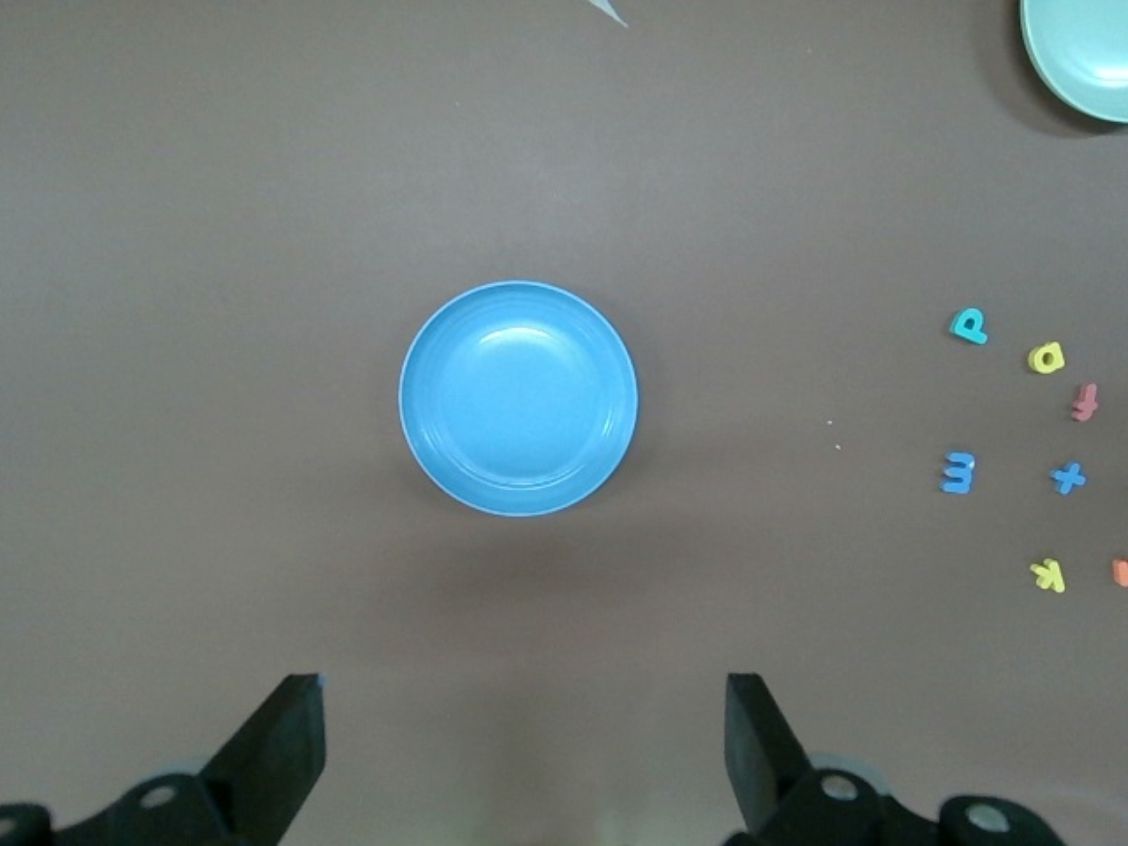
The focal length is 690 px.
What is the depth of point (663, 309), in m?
0.579
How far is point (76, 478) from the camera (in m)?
0.594
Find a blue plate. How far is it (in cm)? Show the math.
Pixel: (519, 392)
Endpoints: (400, 398), (637, 398)
Apparent span = 637 - 400 = 237 px
Actual span: about 19.7 cm
Distance = focal length * actual span / apparent span = 690 * 19.7 / 237 = 57.4 cm
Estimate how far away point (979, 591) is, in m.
0.635
